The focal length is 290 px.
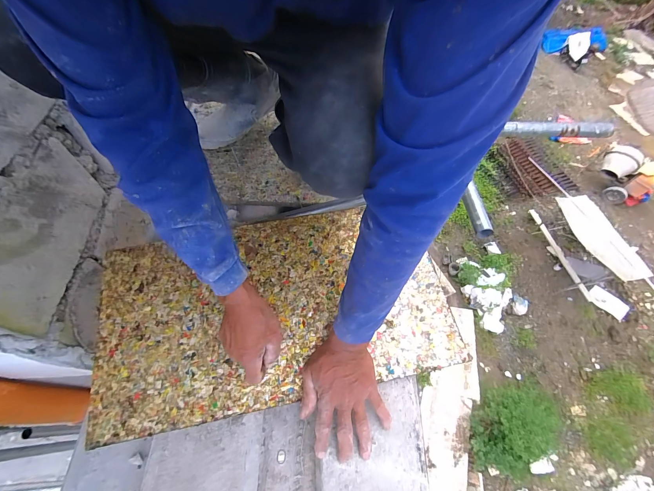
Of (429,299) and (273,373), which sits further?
(429,299)

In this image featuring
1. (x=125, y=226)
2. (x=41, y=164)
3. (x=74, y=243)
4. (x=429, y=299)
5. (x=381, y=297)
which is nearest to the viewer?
(x=381, y=297)

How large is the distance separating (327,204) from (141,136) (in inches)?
13.75

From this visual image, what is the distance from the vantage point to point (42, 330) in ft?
1.982

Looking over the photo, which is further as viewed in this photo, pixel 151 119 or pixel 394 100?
pixel 151 119

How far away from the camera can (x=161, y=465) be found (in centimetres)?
42.4

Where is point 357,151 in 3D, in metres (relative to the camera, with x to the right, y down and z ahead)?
(0.030, -0.091, 0.276)

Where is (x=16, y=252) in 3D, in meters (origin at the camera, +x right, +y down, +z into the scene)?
(-0.598, 0.014, 0.564)

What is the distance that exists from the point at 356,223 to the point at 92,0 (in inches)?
17.77

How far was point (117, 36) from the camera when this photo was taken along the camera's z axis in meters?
0.235

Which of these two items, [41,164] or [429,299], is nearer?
[429,299]

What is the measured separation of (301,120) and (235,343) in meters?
0.306

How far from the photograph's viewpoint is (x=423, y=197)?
0.254 metres

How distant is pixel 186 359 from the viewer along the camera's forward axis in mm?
467

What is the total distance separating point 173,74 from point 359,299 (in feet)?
1.050

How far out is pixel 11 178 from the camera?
555 mm

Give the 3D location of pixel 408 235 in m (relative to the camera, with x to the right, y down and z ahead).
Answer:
(0.082, -0.010, 0.283)

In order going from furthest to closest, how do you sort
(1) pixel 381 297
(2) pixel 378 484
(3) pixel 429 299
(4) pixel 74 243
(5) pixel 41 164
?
1. (4) pixel 74 243
2. (5) pixel 41 164
3. (3) pixel 429 299
4. (2) pixel 378 484
5. (1) pixel 381 297

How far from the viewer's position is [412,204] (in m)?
0.261

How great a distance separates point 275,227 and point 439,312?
34.3 cm

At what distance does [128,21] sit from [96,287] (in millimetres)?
749

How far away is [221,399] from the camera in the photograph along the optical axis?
0.442 meters

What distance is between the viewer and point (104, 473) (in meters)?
0.463
